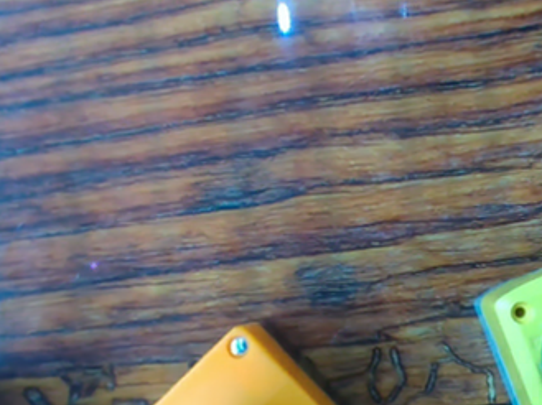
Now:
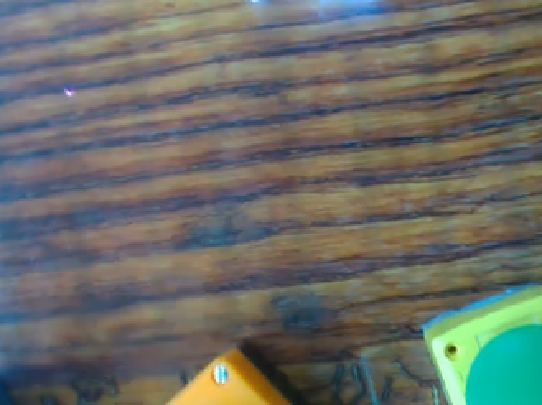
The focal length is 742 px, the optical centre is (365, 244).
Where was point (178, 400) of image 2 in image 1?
[187, 376]
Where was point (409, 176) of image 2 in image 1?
[455, 126]
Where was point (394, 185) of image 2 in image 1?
[438, 136]
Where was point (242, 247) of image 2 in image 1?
[263, 210]
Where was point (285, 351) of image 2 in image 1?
[312, 332]
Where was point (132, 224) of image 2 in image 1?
[136, 184]
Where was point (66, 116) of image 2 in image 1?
[64, 61]
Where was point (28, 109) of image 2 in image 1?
[20, 55]
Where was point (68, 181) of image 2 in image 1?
[63, 136]
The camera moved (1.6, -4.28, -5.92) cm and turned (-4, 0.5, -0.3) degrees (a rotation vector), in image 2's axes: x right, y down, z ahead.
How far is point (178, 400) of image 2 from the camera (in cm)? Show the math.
Match in image 1: (187, 376)
Lens distortion: small
With the camera's turn undone = (187, 376) rotated by (4, -0.5, 0.3) degrees = (181, 322)
Parallax in y = 322 - 400 = -78 px
Pixels from centre = 322 - 244 = 78 px
Depth = (focal length * move down - pixels from centre * move ahead) / parallax = (742 * (-4.28) - 78 * (-5.92)) / (-78) = (-3175.76 - (-461.76)) / (-78) = -2714 / (-78) = 34.8 cm
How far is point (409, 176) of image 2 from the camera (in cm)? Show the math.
Match in image 1: (455, 126)
Lens distortion: small
With the camera's turn undone = (455, 126) rotated by (4, -0.5, 0.3) degrees = (450, 73)
Parallax in y = 73 - 176 = -103 px
Pixels from centre = 73 - 244 = -171 px
Depth = (focal length * move down - pixels from centre * move ahead) / parallax = (742 * (-4.28) - (-171) * (-5.92)) / (-103) = (-3175.76 - 1012.32) / (-103) = -4188.08 / (-103) = 40.7 cm
